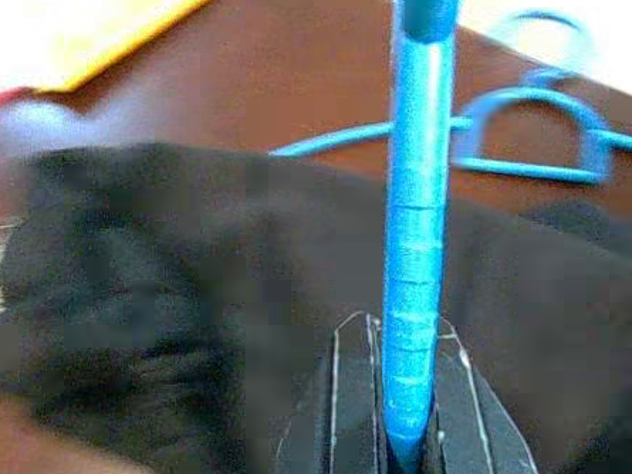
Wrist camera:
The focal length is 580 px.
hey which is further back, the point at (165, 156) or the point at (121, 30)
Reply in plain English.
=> The point at (121, 30) is the farther one.
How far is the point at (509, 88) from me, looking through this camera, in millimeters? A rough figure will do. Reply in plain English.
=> It's 351 millimeters away.
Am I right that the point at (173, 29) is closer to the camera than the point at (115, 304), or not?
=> no
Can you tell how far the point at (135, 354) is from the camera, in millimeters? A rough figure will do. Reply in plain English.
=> That's 217 millimeters.
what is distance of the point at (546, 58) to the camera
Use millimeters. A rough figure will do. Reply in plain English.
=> 358 millimeters from the camera.
